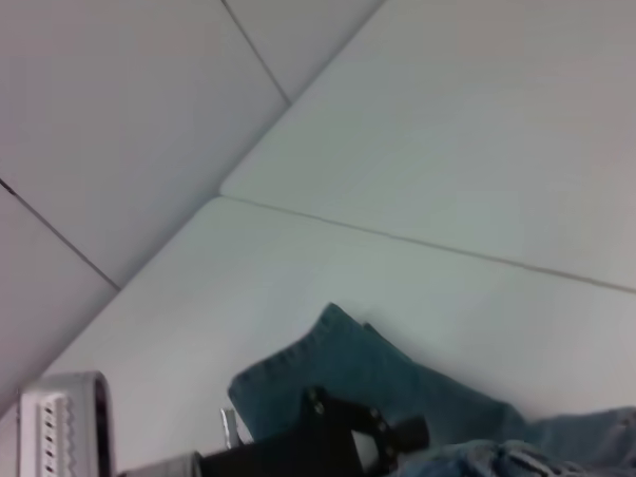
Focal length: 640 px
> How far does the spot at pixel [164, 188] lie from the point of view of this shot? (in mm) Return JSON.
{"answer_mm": 923}
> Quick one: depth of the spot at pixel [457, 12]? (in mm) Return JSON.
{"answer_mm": 940}
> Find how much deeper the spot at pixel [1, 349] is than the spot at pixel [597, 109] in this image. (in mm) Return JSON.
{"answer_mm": 183}
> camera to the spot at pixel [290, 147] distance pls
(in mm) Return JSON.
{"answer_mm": 929}
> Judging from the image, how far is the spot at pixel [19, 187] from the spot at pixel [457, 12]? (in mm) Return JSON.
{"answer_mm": 645}
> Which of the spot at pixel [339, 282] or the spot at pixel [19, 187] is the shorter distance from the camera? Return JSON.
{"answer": "spot at pixel [339, 282]"}
